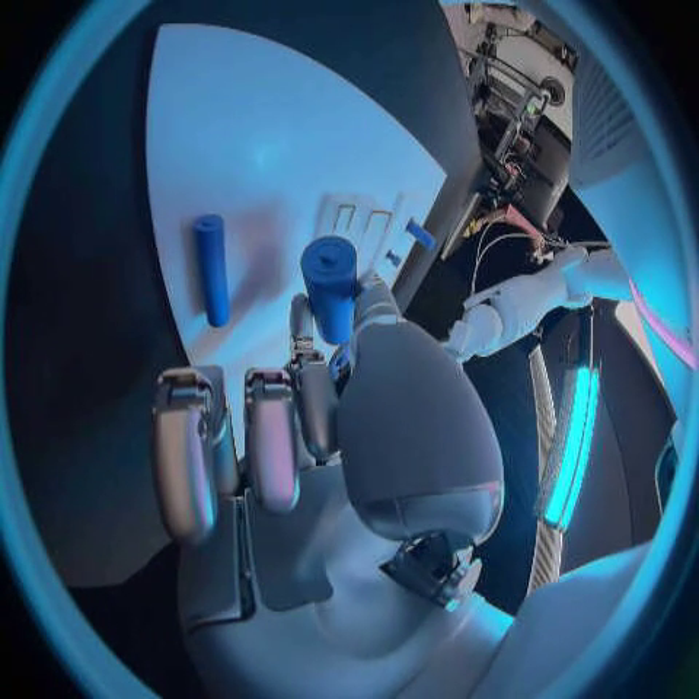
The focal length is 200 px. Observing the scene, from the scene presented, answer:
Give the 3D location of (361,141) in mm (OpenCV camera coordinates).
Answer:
(13, -122, 113)

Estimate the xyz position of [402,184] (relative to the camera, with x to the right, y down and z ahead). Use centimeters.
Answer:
(6.6, -14.9, 18.6)

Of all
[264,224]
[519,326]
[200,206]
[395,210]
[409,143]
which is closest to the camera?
[200,206]

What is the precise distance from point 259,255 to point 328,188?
0.202ft

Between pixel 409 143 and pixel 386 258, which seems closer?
pixel 409 143

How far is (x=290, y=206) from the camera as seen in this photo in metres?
0.11

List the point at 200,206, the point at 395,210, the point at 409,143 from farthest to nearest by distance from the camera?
the point at 395,210, the point at 409,143, the point at 200,206

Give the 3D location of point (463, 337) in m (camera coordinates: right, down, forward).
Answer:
(0.244, -0.019, 0.356)

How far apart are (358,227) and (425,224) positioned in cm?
26.0

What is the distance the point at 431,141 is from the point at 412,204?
7.6 centimetres

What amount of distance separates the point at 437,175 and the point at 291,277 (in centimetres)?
26.7

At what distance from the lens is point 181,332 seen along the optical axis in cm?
9.3

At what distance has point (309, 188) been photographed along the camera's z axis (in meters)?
0.11

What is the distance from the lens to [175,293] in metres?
0.08

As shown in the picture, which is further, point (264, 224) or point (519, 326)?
point (519, 326)

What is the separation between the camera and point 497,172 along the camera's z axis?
1.285ft

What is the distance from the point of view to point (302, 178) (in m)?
0.10

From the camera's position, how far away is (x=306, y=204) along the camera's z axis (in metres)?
0.12

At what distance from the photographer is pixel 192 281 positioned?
8.4 cm

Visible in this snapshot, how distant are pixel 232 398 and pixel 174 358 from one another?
0.253ft

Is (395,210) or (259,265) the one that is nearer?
(259,265)

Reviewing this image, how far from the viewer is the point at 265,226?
0.10 metres

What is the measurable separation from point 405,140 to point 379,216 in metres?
0.07
